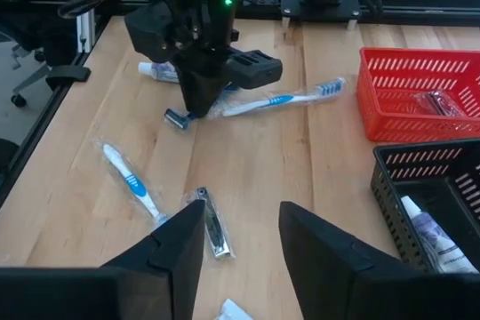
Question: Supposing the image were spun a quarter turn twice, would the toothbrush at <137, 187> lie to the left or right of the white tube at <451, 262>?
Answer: right

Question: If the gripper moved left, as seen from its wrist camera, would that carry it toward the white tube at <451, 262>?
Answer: no

